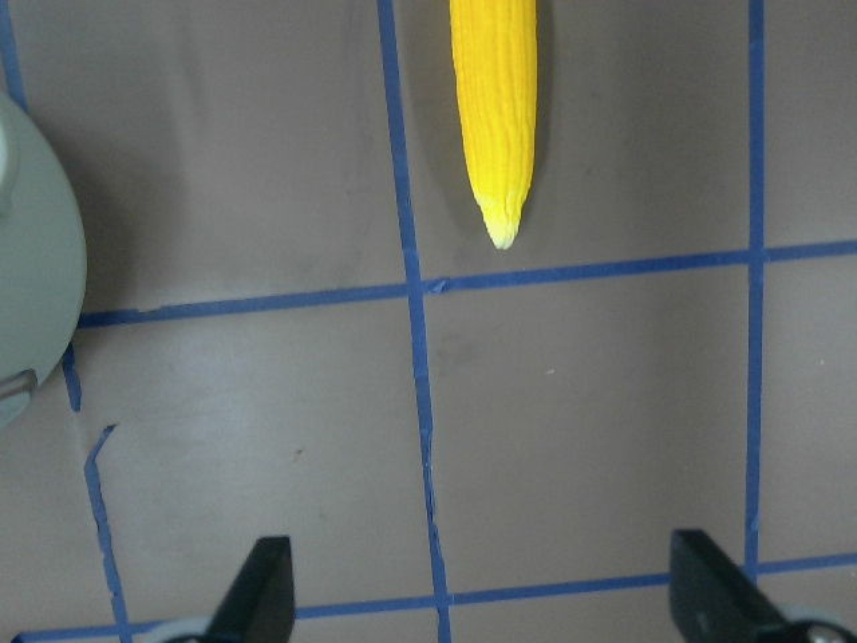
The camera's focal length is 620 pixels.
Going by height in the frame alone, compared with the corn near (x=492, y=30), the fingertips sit lower.
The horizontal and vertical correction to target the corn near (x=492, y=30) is 0.022m right and 0.205m up.
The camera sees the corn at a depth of 0.351m.
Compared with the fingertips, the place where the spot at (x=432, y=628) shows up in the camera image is lower.
